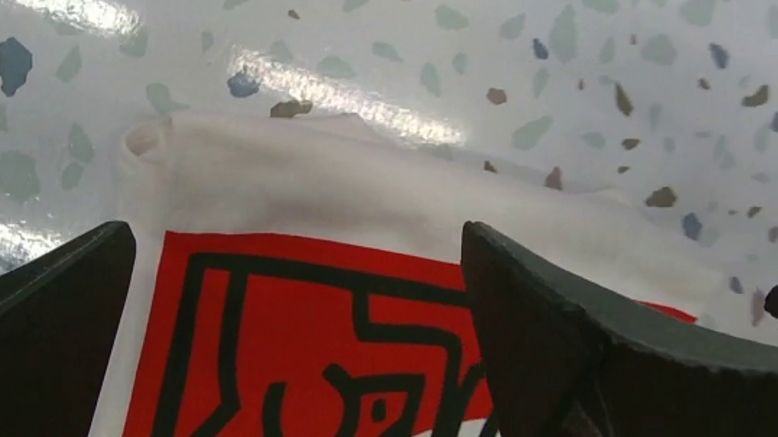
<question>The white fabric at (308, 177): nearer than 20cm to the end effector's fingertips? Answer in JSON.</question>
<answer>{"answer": true}</answer>
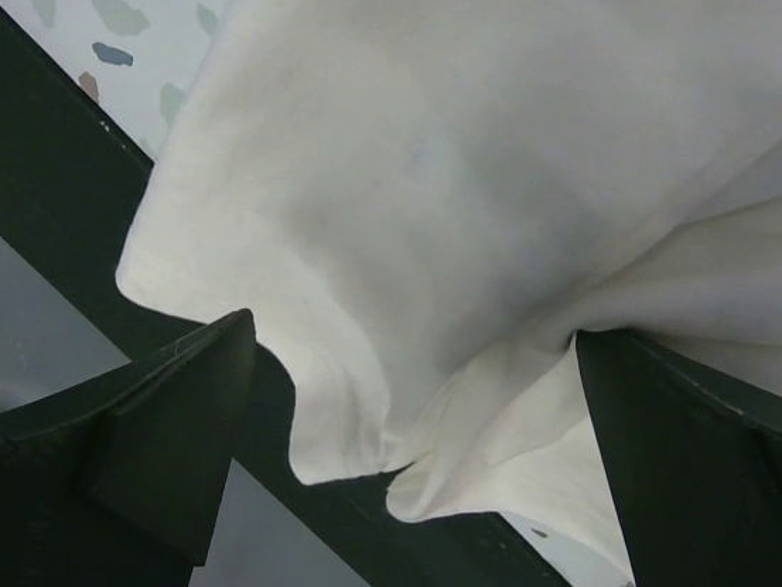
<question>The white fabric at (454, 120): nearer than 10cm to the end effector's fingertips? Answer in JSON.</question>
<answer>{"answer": true}</answer>
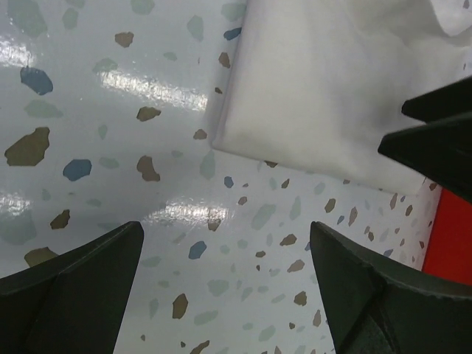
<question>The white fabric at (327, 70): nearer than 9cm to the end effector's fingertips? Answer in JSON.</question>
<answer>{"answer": false}</answer>
